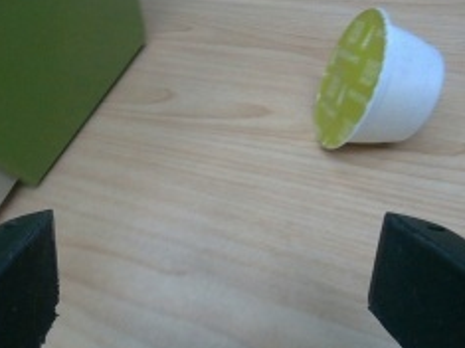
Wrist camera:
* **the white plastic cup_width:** 4.5 centimeters.
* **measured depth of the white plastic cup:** 14.7 centimeters.
